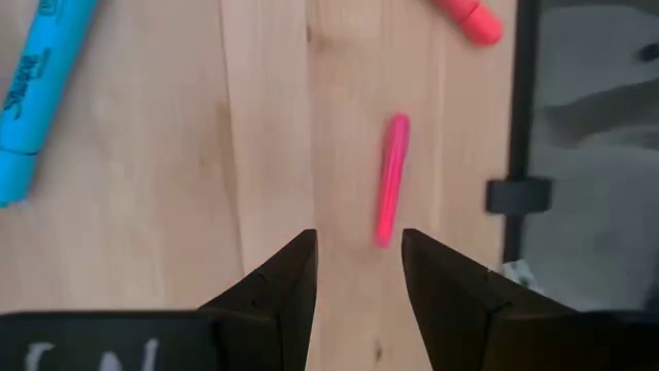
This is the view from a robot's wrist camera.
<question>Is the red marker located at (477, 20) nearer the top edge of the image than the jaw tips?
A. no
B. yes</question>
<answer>B.</answer>
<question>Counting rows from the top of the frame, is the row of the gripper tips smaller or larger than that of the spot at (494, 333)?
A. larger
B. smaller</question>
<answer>B.</answer>
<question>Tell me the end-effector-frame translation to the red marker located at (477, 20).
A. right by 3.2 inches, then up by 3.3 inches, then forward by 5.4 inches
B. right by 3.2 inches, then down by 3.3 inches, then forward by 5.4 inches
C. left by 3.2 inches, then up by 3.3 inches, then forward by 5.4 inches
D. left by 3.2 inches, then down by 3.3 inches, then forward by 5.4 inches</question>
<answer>A.</answer>
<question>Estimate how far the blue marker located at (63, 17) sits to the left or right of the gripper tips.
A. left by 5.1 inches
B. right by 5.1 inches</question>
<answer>A.</answer>
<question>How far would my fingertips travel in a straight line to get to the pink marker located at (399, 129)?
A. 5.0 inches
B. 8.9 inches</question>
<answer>A.</answer>
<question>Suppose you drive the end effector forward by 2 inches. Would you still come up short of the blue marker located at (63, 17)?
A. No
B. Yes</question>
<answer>B.</answer>
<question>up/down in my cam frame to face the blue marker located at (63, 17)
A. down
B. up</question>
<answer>B.</answer>
